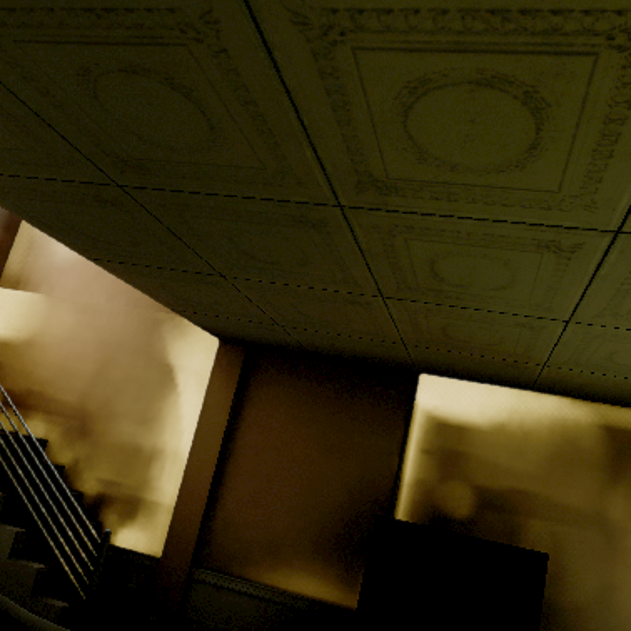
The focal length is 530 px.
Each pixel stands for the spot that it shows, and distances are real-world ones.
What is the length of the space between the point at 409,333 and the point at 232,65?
2.38m

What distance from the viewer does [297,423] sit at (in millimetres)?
4974

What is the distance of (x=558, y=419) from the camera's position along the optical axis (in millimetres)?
4321

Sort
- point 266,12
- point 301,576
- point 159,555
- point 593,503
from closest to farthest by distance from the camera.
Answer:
1. point 266,12
2. point 593,503
3. point 301,576
4. point 159,555

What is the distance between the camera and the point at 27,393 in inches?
233

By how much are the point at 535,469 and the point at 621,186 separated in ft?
10.9

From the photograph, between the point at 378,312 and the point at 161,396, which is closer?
the point at 378,312

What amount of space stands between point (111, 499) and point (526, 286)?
454 cm

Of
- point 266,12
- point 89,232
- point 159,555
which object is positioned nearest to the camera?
point 266,12

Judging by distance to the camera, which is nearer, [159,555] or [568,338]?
[568,338]

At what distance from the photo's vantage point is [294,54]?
4.59 feet

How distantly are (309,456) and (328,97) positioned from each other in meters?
3.82

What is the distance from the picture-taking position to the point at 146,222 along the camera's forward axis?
279 centimetres

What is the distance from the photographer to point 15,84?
6.16 feet

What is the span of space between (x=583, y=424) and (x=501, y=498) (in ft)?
3.05

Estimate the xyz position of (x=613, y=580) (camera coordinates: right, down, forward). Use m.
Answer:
(2.34, 2.07, 3.83)

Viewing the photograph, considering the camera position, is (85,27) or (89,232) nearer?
(85,27)

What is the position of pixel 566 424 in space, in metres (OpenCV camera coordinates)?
(2.14, 0.93, 4.29)

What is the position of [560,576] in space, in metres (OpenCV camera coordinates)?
(1.96, 2.09, 3.94)

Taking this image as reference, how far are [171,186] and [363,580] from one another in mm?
3180

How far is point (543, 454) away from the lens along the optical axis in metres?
4.27

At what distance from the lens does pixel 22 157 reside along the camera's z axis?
2411 millimetres

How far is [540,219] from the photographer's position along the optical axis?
182 centimetres
